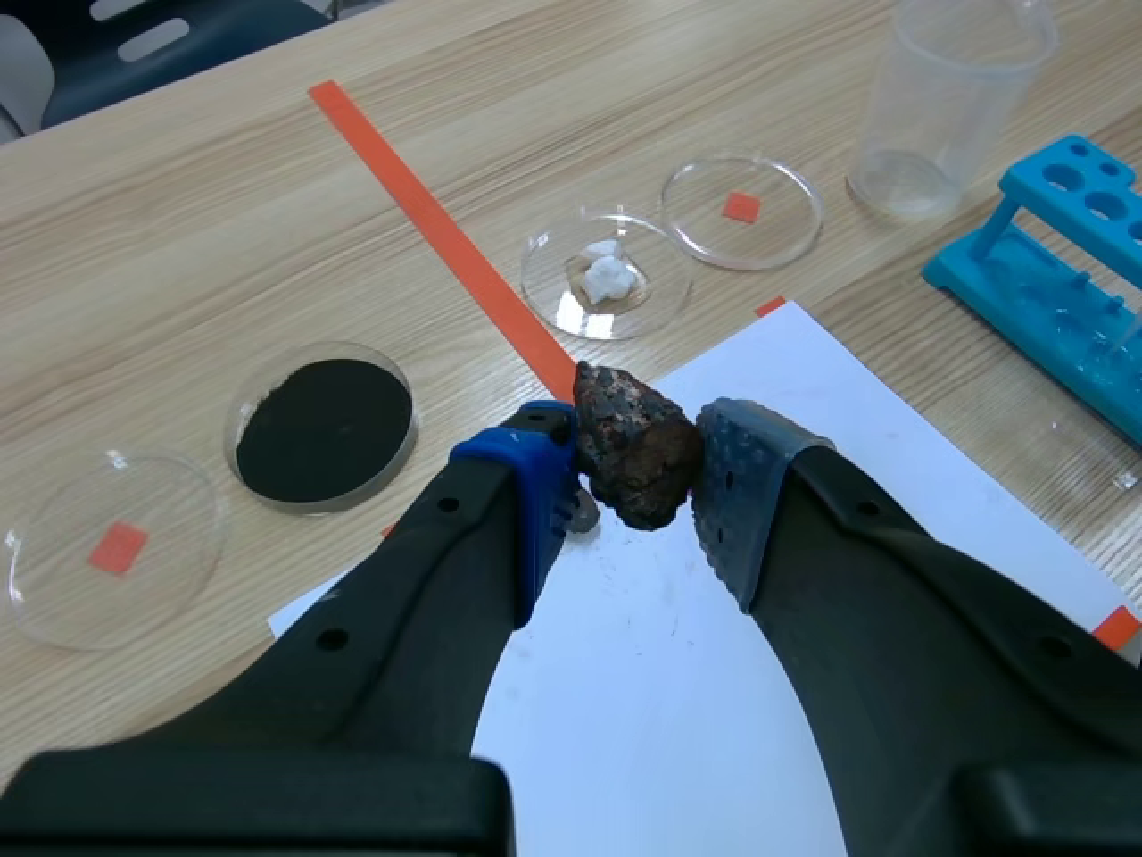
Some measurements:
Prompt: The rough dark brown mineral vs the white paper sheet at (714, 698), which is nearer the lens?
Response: The rough dark brown mineral

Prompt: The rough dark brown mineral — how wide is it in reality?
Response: 26 millimeters

